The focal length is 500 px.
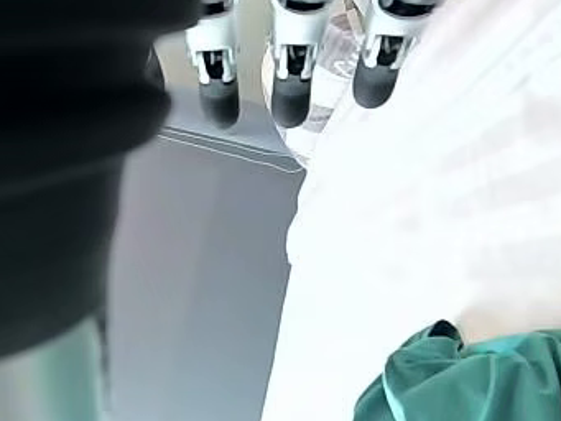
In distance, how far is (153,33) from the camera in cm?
6.6

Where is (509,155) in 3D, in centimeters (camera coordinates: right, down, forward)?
(20.0, -4.9, 46.4)

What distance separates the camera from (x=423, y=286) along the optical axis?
57.6 cm

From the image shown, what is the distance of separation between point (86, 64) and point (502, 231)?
44.0cm

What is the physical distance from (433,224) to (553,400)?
361 millimetres

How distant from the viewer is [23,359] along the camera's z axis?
0.07m

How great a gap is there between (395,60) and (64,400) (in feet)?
0.41

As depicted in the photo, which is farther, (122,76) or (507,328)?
(507,328)

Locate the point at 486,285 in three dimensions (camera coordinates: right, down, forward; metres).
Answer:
(0.172, 0.063, 0.447)

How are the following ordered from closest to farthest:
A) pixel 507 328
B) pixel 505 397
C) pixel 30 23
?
pixel 30 23
pixel 505 397
pixel 507 328

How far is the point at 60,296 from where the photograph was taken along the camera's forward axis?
0.217 feet

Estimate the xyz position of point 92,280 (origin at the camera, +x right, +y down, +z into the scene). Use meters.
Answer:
(-0.030, 0.011, 0.076)

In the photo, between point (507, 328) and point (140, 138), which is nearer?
point (140, 138)

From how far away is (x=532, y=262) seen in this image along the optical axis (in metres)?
0.39

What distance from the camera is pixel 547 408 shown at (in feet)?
0.80

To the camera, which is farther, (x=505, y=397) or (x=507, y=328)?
(x=507, y=328)

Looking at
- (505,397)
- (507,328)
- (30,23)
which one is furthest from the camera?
(507,328)

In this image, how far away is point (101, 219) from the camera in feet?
0.22

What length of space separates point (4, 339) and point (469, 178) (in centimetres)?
52.1

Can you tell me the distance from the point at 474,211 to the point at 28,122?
49.6 centimetres

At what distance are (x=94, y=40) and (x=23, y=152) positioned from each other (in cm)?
1.6

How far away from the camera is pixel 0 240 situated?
2.31 inches

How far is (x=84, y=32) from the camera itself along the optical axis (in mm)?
58
